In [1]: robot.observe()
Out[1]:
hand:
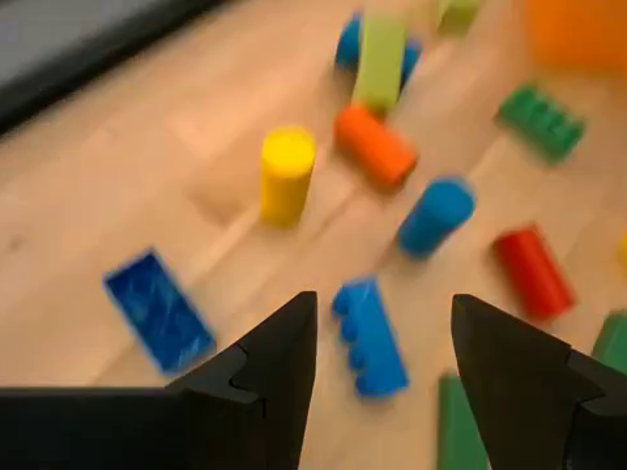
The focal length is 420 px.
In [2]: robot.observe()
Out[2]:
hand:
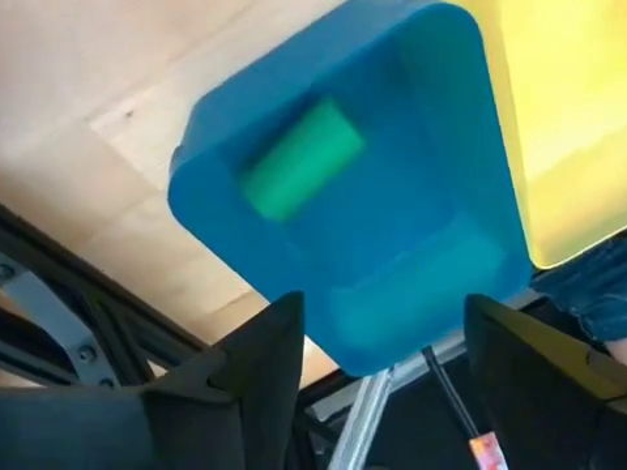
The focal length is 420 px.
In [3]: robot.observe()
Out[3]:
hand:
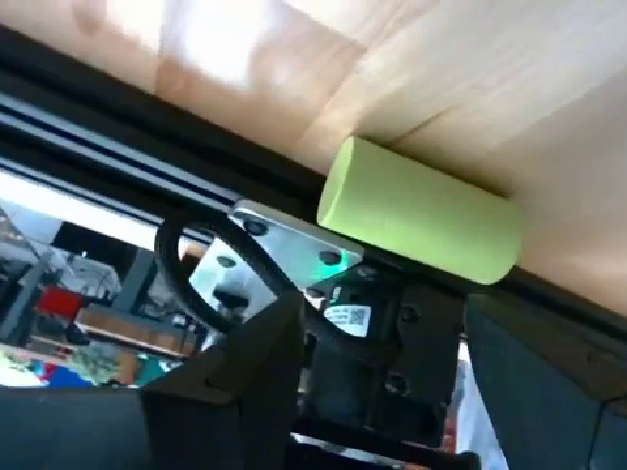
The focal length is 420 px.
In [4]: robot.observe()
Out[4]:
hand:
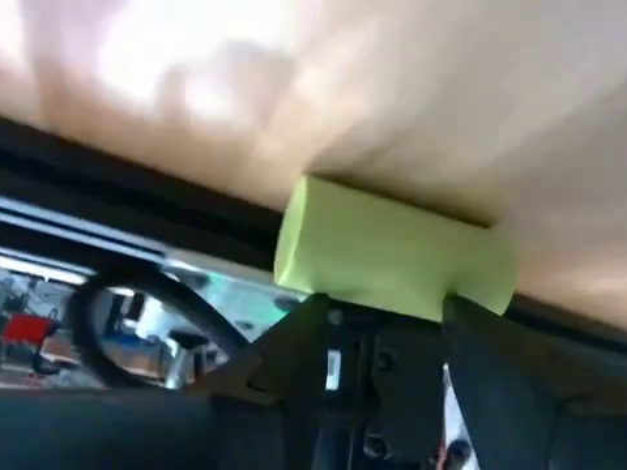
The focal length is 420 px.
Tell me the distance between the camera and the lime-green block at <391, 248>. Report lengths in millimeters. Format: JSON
{"value_mm": 103}
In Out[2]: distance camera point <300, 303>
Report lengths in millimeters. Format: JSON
{"value_mm": 97}
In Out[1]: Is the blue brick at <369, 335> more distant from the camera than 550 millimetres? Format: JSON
{"value": false}
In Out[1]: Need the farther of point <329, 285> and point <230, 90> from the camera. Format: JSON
{"value": "point <230, 90>"}
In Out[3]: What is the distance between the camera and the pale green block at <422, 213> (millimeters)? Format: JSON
{"value_mm": 125}
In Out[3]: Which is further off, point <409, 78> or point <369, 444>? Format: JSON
{"value": "point <369, 444>"}
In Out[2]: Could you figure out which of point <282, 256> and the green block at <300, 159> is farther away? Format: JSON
{"value": "point <282, 256>"}
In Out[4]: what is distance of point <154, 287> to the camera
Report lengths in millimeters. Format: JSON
{"value_mm": 131}
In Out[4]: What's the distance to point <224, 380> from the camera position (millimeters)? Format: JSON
{"value_mm": 62}
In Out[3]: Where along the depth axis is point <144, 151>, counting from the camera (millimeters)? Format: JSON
{"value_mm": 137}
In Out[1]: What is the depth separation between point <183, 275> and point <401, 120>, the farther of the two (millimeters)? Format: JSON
{"value_mm": 66}
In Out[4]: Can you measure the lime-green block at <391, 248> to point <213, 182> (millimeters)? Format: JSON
{"value_mm": 54}
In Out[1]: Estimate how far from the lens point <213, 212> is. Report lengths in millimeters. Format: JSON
{"value_mm": 282}
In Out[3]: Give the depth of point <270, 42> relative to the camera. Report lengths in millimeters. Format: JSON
{"value_mm": 106}
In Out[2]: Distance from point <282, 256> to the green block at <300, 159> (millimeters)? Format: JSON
{"value_mm": 82}
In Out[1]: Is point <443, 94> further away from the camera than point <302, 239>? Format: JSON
{"value": true}
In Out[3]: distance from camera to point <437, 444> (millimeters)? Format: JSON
{"value_mm": 150}
